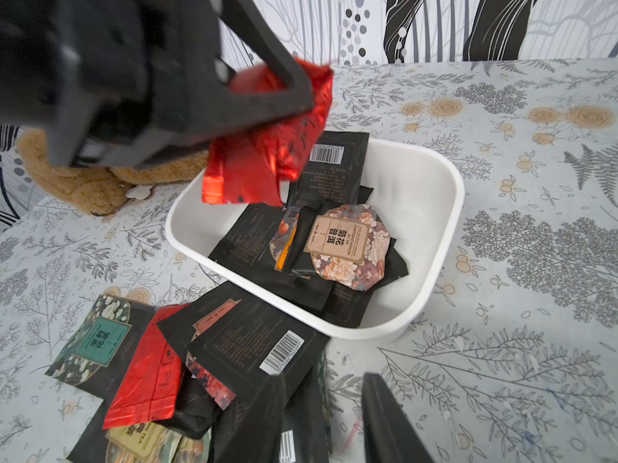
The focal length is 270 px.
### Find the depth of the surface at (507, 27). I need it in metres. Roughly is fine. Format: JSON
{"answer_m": 0.35}

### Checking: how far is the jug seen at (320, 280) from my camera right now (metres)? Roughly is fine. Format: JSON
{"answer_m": null}

